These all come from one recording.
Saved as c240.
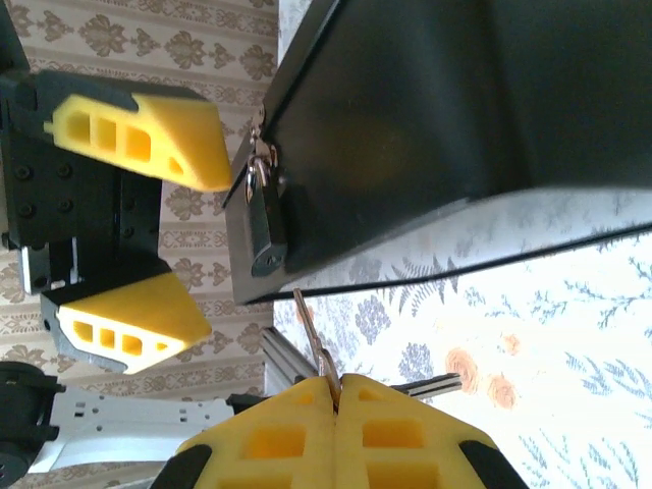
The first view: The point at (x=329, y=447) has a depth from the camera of 6 cm.
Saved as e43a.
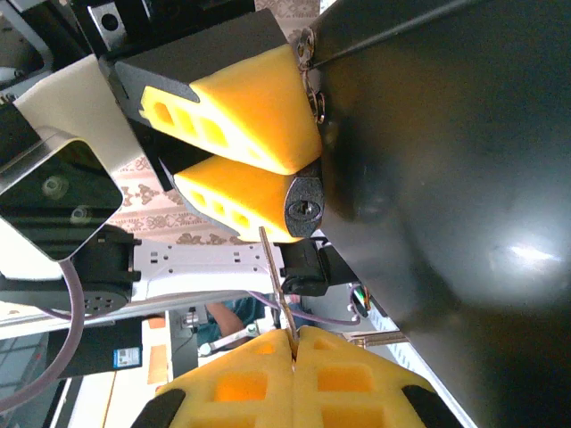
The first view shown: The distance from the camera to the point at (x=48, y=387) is 37 cm.
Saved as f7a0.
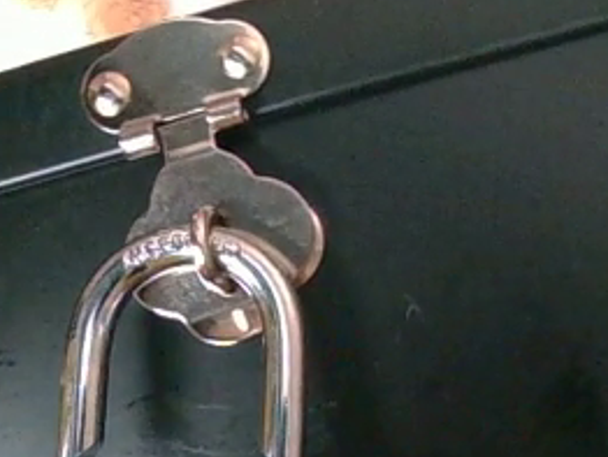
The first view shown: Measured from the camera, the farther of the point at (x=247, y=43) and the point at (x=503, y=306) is the point at (x=247, y=43).
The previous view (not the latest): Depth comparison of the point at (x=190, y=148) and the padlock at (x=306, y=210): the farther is the point at (x=190, y=148).
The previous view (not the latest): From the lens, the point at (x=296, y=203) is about 11 cm away.
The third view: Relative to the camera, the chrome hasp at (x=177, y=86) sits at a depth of 12 cm.
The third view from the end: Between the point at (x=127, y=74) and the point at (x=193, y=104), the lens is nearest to the point at (x=193, y=104).
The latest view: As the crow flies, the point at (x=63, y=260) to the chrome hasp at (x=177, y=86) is 3 cm.
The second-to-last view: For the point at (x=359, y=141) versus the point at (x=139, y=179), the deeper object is the point at (x=139, y=179).
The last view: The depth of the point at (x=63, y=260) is 12 cm.
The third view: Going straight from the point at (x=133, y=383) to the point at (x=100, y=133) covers 3 cm.
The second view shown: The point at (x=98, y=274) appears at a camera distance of 39 cm.
